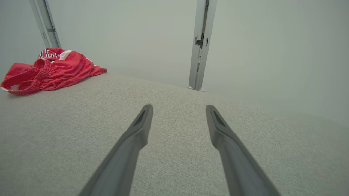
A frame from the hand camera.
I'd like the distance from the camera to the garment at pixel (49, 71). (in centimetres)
38.6

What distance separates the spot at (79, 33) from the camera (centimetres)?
84.6

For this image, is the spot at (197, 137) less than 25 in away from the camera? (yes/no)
Yes

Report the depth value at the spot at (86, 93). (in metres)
0.381

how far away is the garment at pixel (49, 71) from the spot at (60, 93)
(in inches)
3.2

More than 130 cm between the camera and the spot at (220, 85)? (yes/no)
No

